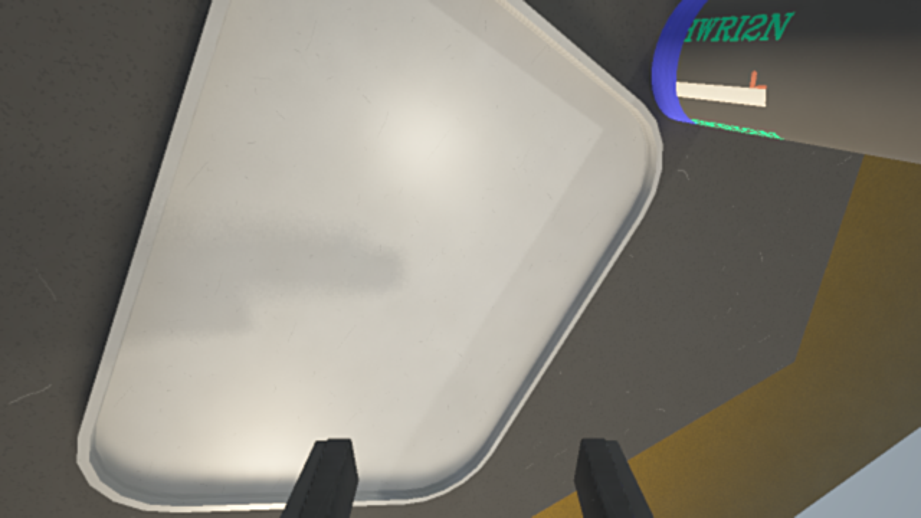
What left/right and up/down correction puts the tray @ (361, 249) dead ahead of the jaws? 0.046 metres left; 0.033 metres up
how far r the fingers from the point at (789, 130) 0.175 metres
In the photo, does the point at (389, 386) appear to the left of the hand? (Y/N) Y
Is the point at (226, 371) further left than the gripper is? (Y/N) Y
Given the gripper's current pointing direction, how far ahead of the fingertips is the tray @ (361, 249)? 0.079 metres
